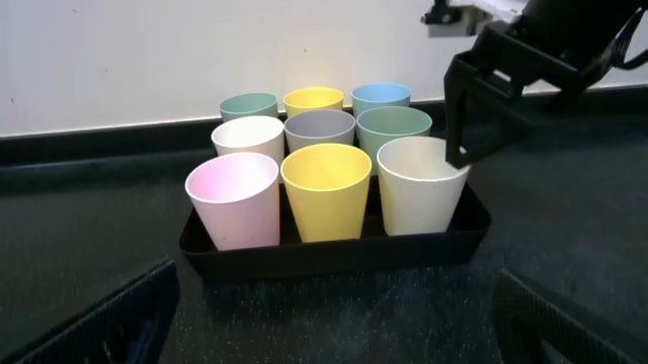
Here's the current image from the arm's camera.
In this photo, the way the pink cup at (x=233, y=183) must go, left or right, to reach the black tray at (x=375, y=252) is right.
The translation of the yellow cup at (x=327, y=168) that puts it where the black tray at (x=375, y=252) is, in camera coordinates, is 3.8 centimetres to the right, 7.1 centimetres down and 3.1 centimetres back.
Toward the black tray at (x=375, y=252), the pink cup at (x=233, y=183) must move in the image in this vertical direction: down.
